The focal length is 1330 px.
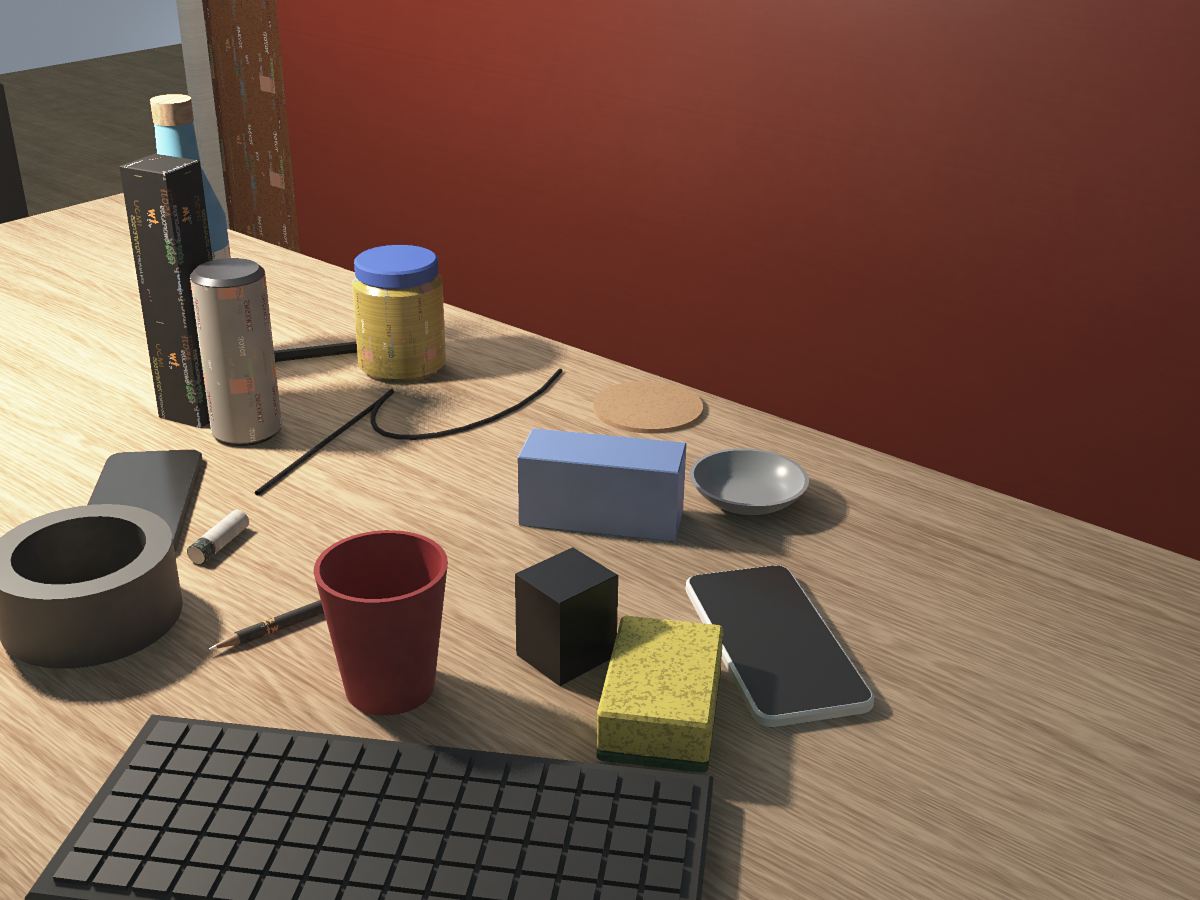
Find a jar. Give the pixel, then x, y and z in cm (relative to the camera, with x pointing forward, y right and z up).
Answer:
[399, 313], at (108.0, -16.3, 11.1)

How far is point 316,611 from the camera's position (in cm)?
81.1

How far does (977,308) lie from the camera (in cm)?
120.8

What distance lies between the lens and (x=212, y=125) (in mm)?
2779

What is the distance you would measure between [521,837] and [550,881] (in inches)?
1.22

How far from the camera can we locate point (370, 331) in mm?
1093

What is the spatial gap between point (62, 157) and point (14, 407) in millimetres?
3442

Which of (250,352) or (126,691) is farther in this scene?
(250,352)

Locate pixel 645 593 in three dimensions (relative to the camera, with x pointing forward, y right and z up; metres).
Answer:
(0.843, 0.029, -0.091)

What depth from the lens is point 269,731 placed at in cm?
69.9

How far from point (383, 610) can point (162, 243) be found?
0.419 metres

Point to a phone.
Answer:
(779, 647)

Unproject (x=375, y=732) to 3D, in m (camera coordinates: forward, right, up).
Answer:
(0.721, -0.122, -0.153)

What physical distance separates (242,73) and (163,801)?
7.815 feet

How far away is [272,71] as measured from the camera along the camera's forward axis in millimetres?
2701

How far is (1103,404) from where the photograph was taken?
1164 mm

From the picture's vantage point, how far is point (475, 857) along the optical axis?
2.027ft

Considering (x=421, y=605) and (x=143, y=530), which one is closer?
(x=421, y=605)

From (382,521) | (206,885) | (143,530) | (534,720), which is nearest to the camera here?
(206,885)
